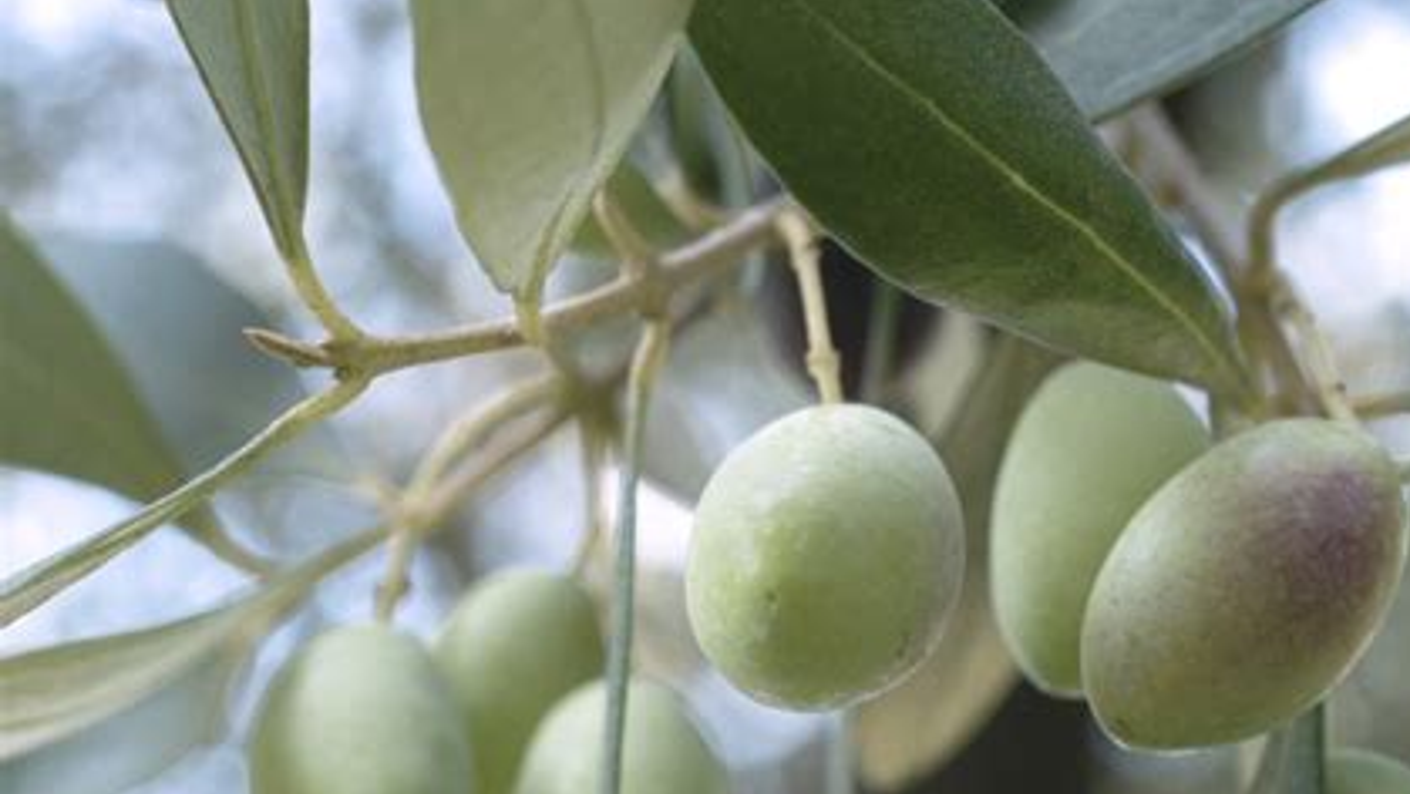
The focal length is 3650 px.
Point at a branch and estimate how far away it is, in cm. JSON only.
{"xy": [550, 321], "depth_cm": 23.3}
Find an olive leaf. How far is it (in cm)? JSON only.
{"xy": [933, 132], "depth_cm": 21.3}
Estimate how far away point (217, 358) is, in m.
0.31
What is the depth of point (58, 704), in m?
0.27
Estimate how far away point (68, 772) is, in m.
0.30
